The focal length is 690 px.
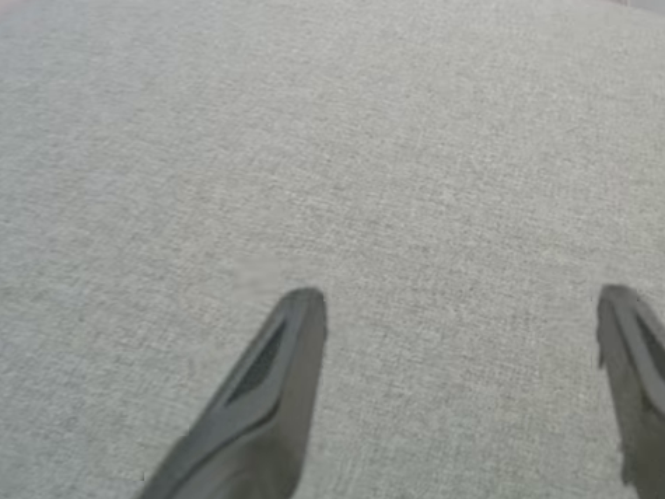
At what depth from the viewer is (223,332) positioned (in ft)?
0.713

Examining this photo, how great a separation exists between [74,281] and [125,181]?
48 millimetres

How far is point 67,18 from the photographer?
0.368 metres

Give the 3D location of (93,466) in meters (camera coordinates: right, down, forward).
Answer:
(-0.062, 0.057, 0.191)

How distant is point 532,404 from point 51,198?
0.586 feet

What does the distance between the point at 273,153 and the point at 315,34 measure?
10.9 cm

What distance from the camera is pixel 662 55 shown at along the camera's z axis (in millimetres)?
368

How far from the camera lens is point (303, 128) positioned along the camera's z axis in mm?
289

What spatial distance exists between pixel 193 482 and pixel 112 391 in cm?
14.2

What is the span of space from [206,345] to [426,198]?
9.7 centimetres

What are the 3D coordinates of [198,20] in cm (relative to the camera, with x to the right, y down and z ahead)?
(-6.7, -11.7, 36.5)

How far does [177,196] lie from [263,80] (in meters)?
0.086

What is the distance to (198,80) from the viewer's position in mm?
315

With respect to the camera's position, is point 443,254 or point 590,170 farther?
point 590,170

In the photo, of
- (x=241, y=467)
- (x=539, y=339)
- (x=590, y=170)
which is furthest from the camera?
(x=590, y=170)

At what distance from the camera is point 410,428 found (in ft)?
0.640

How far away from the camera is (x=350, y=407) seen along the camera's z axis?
0.200 meters

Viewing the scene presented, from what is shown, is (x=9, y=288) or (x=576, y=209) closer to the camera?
(x=9, y=288)

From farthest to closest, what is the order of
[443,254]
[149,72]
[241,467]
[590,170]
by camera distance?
[149,72], [590,170], [443,254], [241,467]

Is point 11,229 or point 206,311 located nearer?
point 206,311

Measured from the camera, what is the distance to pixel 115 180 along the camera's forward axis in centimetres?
26.4

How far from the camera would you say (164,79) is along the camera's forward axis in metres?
0.317

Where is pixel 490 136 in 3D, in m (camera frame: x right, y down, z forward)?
(0.068, -0.049, 0.288)
